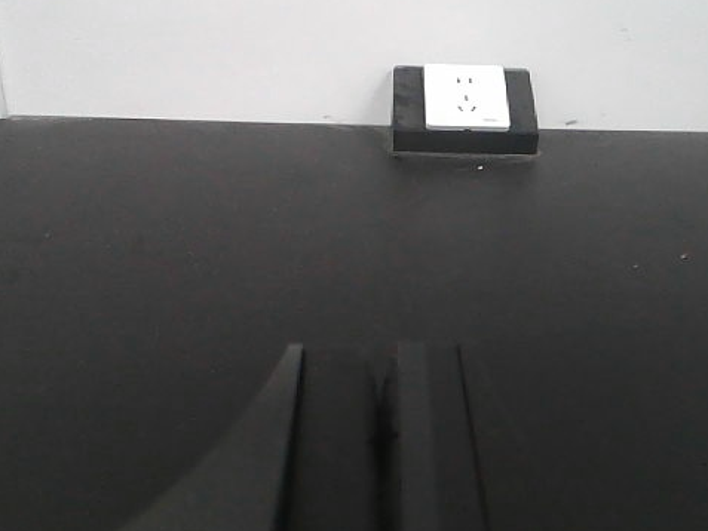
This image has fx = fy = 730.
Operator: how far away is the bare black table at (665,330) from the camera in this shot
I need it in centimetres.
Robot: 45
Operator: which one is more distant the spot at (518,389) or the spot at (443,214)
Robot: spot at (443,214)
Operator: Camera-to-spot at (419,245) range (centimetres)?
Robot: 55
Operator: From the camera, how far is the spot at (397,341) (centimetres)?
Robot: 44
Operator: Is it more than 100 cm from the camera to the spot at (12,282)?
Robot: no
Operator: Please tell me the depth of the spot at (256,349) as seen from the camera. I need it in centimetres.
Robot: 43
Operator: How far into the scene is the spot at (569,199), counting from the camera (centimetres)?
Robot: 63
